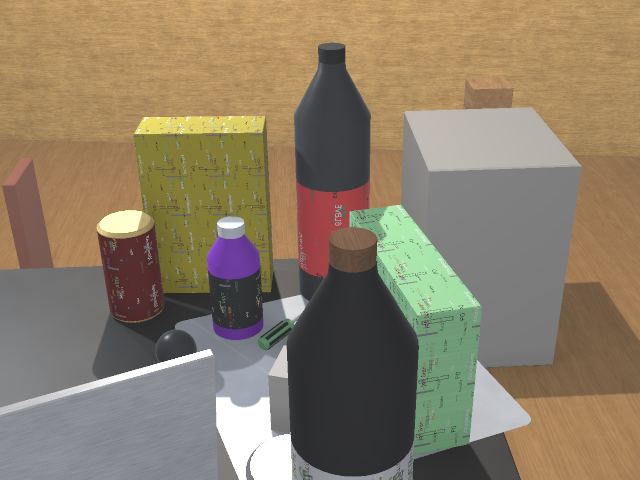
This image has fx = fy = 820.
Could you estimate how far the surface at [250, 297] is from the camera? Round it.
The camera is 37 inches from the surface at [250, 297].
Determine the distance from the can at [131, 265] to the bottle at [235, 282]. Round it.
Somewhere around 5 inches.
Is the can at [131, 265] nearer the camera than the surface at [289, 247] is?
yes
What depth does the camera see the bottle at [235, 282] at? Round it.
Approximately 36 inches.
